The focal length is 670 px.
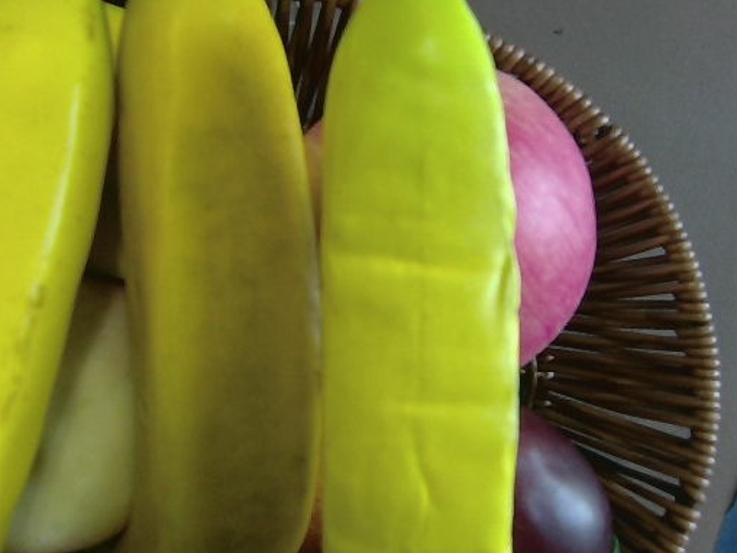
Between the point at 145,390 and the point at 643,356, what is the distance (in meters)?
0.145

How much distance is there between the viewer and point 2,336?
117 millimetres

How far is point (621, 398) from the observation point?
211 mm

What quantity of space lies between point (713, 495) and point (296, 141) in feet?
0.660

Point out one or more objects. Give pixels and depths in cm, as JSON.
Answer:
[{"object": "dark plum", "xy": [558, 527], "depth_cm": 17.9}, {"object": "pink apple", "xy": [546, 228], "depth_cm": 14.8}, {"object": "banana", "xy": [420, 324], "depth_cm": 9.9}]

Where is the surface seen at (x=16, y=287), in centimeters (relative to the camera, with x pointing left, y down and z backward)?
(6.3, 0.2, -11.8)

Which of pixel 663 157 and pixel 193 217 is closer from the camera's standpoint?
pixel 193 217

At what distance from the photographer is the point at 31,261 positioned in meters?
0.120

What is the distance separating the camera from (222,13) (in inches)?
5.43

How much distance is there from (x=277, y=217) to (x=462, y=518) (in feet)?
0.228

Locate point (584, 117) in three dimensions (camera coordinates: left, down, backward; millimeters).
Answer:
(-60, -44, -187)

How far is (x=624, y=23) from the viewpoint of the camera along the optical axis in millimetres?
229

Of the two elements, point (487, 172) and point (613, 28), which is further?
point (613, 28)

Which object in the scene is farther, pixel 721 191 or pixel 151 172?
pixel 721 191

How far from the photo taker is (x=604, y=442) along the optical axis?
0.214 meters

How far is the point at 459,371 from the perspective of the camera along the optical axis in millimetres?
99

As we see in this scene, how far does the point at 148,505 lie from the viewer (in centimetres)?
14.4

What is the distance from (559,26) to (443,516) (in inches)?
7.28
